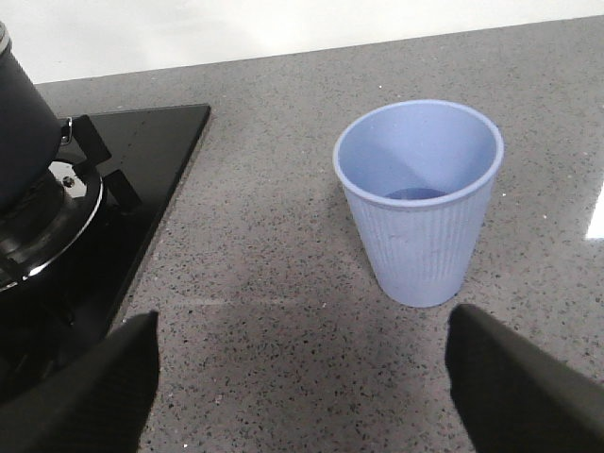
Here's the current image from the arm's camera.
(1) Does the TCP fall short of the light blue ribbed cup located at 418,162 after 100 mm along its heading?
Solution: Yes.
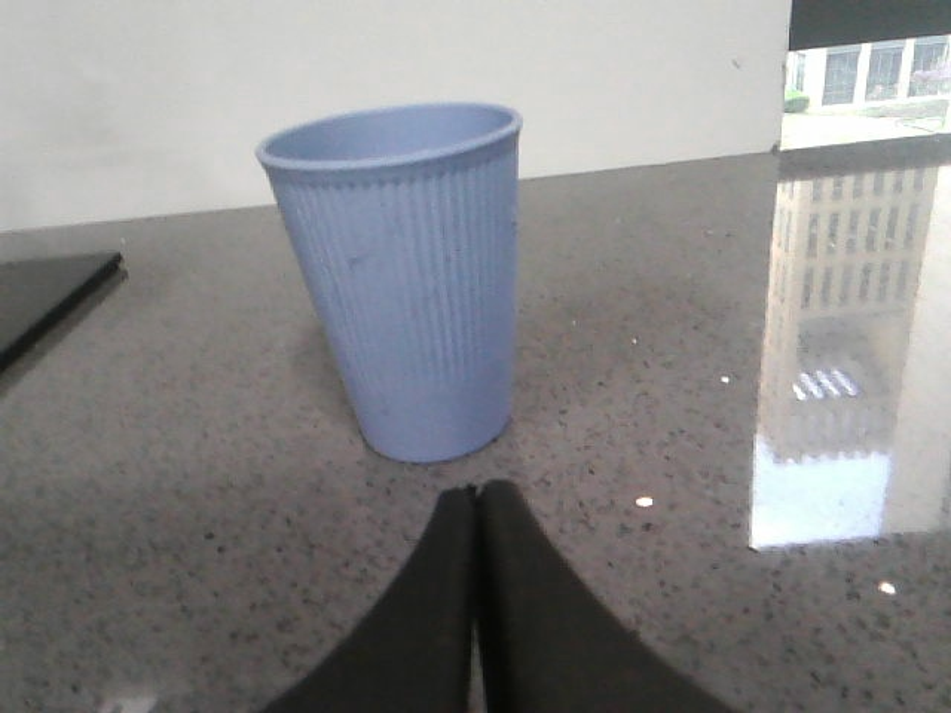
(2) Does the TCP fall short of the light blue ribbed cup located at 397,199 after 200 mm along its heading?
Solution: No.
